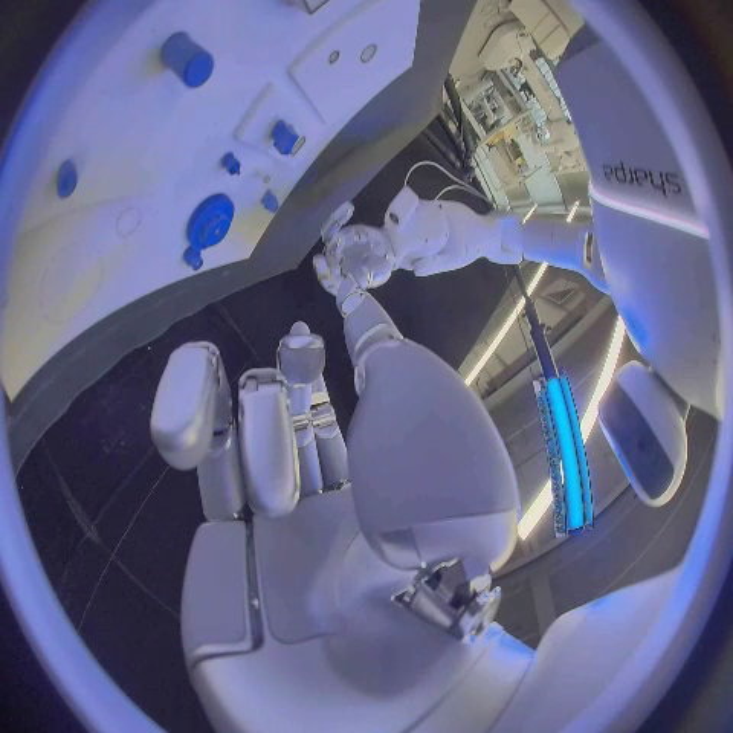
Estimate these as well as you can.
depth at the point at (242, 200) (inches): 8.1
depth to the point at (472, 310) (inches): 51.1
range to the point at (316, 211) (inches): 18.3
